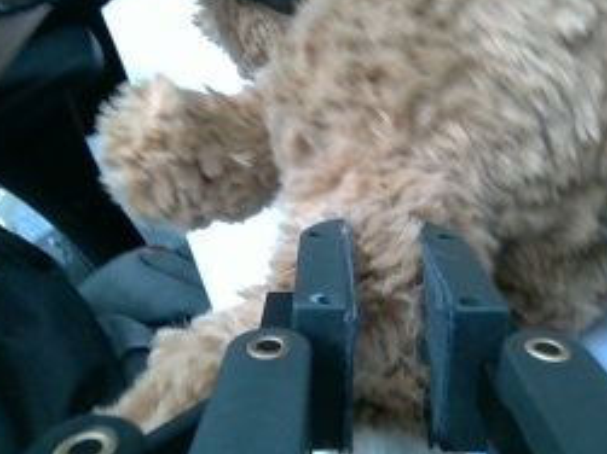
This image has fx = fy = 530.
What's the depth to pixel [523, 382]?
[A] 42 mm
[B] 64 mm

B

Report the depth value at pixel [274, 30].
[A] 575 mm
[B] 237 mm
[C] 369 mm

B

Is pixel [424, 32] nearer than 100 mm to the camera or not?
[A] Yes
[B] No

B

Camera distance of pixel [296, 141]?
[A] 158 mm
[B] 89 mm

A

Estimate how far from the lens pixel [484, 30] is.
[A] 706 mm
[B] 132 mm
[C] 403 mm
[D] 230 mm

B

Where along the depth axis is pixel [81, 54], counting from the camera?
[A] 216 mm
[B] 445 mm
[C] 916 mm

B

